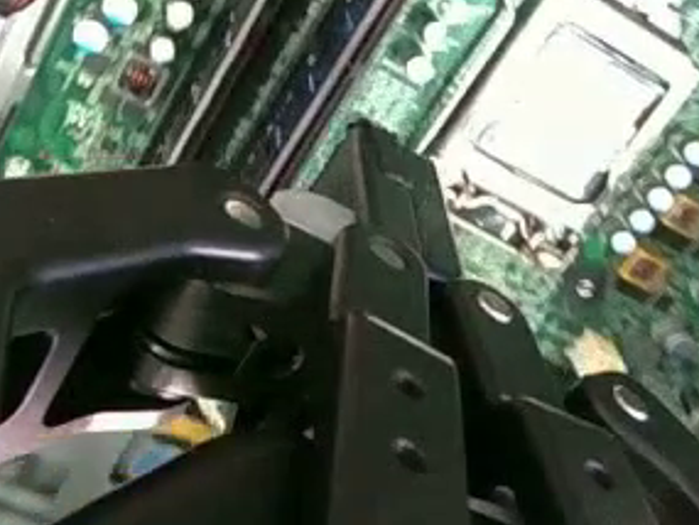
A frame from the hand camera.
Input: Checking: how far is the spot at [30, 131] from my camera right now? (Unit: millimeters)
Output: ~239 mm
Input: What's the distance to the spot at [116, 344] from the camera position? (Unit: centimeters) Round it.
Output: ~11 cm
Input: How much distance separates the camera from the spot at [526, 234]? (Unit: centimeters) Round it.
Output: ~26 cm
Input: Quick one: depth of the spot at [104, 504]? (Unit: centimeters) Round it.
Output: ~8 cm
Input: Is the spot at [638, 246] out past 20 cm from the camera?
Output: yes
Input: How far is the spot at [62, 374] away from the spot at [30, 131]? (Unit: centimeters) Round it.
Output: ~15 cm
